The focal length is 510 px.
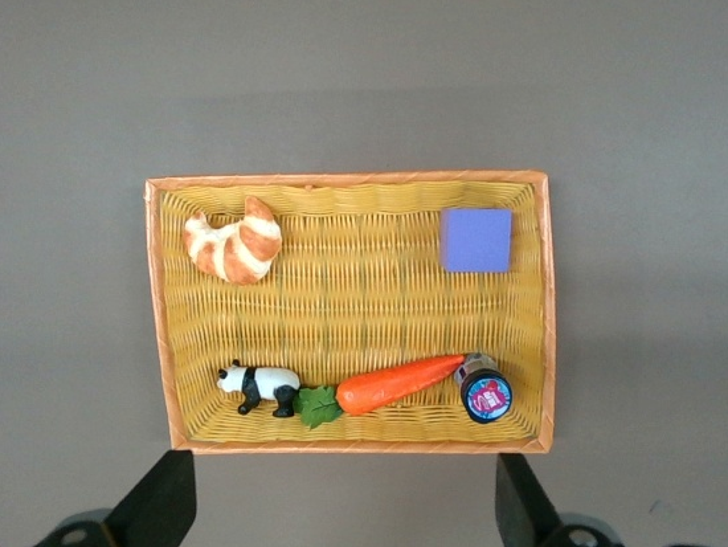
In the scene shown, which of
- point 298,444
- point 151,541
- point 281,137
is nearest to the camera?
point 151,541

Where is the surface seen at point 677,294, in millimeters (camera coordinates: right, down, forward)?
(346, 23, 553)

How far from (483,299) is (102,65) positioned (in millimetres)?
486

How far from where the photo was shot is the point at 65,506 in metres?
0.608

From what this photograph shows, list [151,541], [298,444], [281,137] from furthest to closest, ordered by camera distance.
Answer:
[281,137] → [298,444] → [151,541]

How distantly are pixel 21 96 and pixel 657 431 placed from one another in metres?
0.800

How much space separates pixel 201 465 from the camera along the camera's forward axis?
596 millimetres

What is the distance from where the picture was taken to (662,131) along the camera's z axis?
1.773 feet

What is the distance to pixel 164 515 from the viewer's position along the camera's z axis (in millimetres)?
128

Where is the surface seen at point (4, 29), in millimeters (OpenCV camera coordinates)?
(-387, -262, 568)

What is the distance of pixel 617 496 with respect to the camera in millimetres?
574

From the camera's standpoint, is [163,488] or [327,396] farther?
[327,396]

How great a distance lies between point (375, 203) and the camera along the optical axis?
0.536 metres

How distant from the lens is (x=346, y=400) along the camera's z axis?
54.3 cm

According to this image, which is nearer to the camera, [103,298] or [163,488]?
[163,488]

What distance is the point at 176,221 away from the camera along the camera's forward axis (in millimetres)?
536

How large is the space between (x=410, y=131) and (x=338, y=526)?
1.504ft

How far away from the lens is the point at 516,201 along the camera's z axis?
518 mm

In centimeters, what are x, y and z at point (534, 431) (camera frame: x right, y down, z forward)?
(17.4, 16.1, 51.5)

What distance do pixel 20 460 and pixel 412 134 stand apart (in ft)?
1.942

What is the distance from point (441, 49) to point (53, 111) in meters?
0.427

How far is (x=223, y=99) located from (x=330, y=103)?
0.381 ft

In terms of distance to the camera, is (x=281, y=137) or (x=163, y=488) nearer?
(x=163, y=488)
